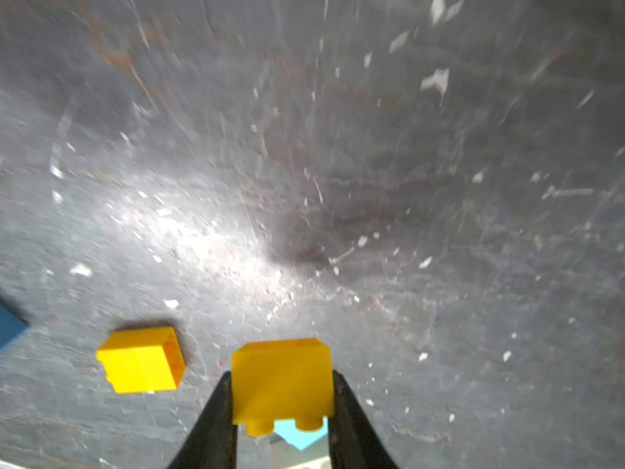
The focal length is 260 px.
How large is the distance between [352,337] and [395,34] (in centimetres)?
14.4

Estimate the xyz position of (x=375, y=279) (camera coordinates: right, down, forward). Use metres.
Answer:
(0.034, 0.023, 0.150)

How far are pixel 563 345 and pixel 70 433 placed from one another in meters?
0.341

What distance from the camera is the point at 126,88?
0.107 meters

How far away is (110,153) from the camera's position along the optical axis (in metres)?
0.116

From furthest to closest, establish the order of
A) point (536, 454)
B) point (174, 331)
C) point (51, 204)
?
1. point (536, 454)
2. point (174, 331)
3. point (51, 204)

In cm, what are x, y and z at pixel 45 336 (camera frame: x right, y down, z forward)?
(-16.7, 5.9, 14.8)

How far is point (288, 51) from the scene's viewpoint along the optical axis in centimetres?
10.8

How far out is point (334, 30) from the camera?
108 mm

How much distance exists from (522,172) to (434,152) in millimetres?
44

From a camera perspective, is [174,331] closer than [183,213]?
No

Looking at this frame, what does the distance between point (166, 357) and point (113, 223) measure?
7.6cm

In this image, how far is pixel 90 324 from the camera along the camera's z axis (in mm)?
147

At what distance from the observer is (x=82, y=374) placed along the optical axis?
0.160 m

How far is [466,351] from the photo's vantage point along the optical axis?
0.567 feet

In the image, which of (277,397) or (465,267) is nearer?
(277,397)

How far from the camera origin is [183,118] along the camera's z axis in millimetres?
113

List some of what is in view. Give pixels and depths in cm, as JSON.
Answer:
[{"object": "yellow brick", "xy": [283, 365], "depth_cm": 8.5}]
